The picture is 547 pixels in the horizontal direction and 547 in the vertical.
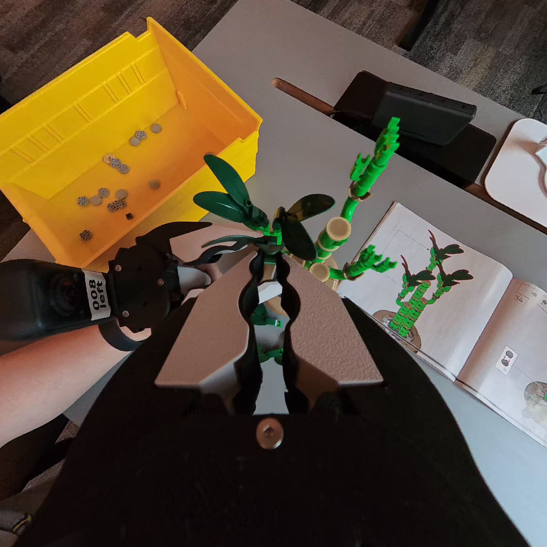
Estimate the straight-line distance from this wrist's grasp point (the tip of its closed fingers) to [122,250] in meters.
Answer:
0.14

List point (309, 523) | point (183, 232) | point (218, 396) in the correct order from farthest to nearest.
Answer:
1. point (183, 232)
2. point (218, 396)
3. point (309, 523)

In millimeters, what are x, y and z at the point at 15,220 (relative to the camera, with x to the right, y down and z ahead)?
(-1246, -258, 1108)

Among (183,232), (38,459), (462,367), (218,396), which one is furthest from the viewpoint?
(38,459)

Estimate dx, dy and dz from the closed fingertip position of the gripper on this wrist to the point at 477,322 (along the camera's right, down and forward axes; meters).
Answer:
(0.282, 0.081, 0.162)

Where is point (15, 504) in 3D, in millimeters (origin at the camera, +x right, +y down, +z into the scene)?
(-274, 246, 244)

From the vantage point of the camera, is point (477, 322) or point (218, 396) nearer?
point (218, 396)

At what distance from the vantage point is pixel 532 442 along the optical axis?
0.29 m

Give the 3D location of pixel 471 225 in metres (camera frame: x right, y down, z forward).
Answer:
(0.299, -0.072, 0.345)

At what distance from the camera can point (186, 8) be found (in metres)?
1.34

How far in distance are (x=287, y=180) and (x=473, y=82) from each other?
65.01 inches

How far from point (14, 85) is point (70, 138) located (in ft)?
5.47

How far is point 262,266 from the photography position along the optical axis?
0.13 meters

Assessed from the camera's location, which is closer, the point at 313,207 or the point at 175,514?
the point at 175,514

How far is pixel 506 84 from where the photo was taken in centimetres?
124.8

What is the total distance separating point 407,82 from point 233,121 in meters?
0.33

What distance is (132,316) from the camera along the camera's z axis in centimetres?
19.6

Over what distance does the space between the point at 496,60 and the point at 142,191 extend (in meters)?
2.02

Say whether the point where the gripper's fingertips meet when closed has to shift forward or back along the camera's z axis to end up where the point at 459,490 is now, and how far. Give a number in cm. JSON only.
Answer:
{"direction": "back", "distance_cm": 10.8}

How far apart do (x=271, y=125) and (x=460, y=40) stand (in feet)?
5.85

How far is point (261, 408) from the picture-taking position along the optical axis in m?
0.30

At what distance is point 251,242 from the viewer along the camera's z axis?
0.16 meters

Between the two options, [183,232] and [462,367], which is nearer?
[183,232]

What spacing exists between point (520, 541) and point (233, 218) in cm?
15.9

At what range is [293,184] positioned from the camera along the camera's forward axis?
0.36 meters

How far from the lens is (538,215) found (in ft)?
1.13

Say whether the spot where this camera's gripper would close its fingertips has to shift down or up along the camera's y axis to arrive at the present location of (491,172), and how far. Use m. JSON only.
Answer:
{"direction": "up", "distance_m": 0.145}
